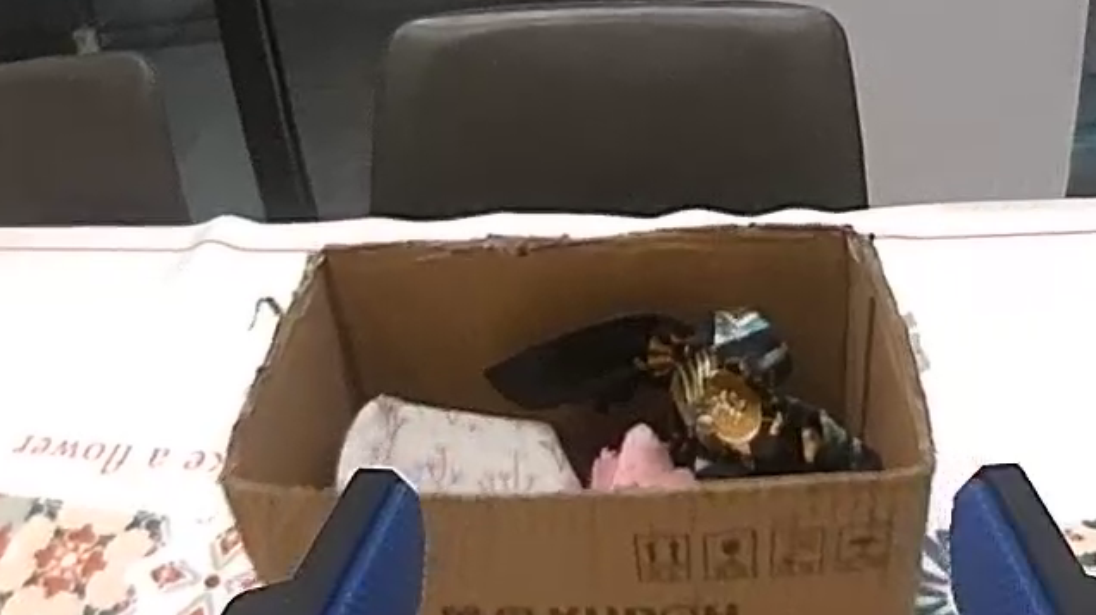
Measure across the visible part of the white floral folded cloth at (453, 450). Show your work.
Real size ≈ 9.2 cm
Edge pixels: (343, 440), (570, 461)
Apparent size = √((570 - 343)² + (461 - 440)²) = 228 px
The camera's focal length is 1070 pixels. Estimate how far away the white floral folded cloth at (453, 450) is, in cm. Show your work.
Depth = focal length × real size / apparent size = 1070 × 9.2 / 228 = 43.2 cm
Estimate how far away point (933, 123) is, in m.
1.597
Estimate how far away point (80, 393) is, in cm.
58.3
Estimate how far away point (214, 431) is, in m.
0.554
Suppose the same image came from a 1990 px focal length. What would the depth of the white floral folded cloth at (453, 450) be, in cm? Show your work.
Depth = focal length × real size / apparent size = 1990 × 9.2 / 228 = 80.3 cm
